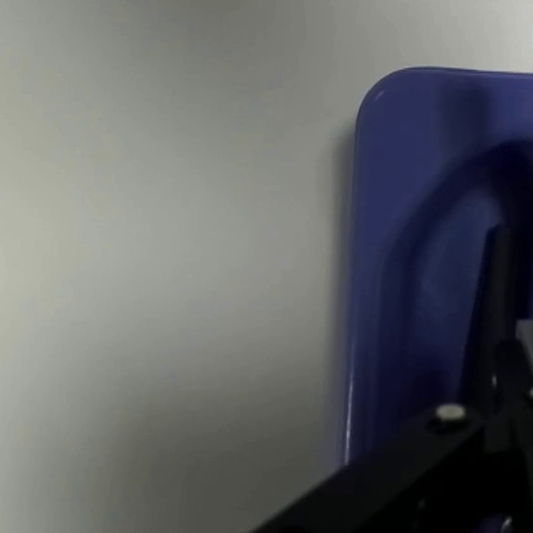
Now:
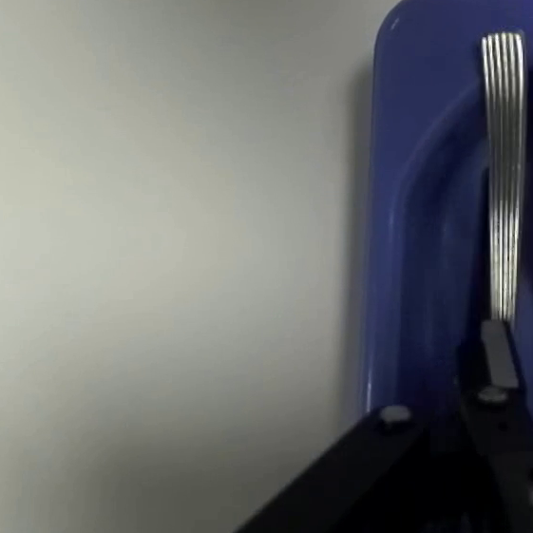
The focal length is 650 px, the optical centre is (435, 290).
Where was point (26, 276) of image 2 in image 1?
[35, 317]
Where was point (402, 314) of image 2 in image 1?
[381, 365]
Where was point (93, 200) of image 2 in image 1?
[99, 247]
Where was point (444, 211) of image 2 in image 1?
[425, 264]
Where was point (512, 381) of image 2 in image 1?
on the gripper
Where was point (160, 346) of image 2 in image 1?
[158, 384]
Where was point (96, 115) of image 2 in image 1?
[103, 168]
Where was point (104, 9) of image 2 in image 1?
[113, 71]
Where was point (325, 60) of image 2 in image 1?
[317, 120]
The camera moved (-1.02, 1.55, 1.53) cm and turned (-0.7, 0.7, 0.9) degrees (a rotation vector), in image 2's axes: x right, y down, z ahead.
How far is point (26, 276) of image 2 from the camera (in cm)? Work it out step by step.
Same point in image 1: (35, 317)
Lens distortion: small
With the camera's turn undone = (35, 317) rotated by (0.7, -0.7, -0.9) degrees = (25, 316)
Disparity in y = 316 - 276 = 40 px
Pixels from centre = 316 - 290 = 26 px
Depth = (focal length * move down - pixels from centre * move ahead) / disparity = (650 * 1.55 - 26 * 1.53) / 40 = (1007.5 - 39.78) / 40 = 967.72 / 40 = 24.2 cm
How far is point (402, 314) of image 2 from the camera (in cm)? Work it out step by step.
Same point in image 1: (381, 365)
Lens distortion: small
With the camera's turn undone = (381, 365) rotated by (0.7, -0.7, -0.9) degrees = (374, 358)
Disparity in y = 358 - 314 = 44 px
Pixels from centre = 358 - 290 = 68 px
Depth = (focal length * move down - pixels from centre * move ahead) / disparity = (650 * 1.55 - 68 * 1.53) / 44 = (1007.5 - 104.04) / 44 = 903.46 / 44 = 20.5 cm
